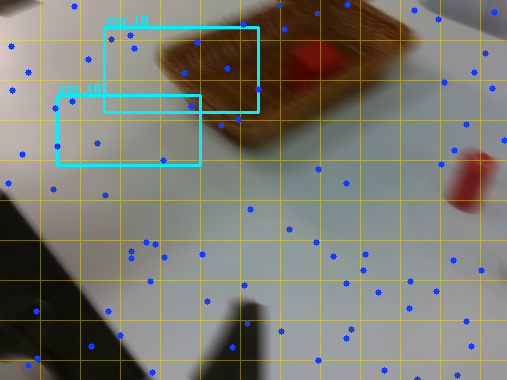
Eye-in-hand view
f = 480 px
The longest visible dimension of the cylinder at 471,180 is 6.5 cm.
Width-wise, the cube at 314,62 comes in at 6.7 cm.
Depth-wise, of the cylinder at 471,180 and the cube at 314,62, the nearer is the cylinder.
